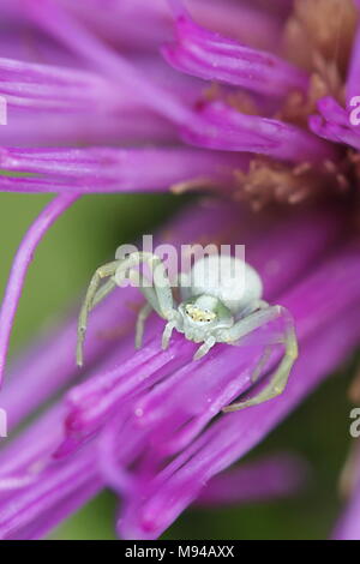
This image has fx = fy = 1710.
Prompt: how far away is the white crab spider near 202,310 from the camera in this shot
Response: 9.2 centimetres

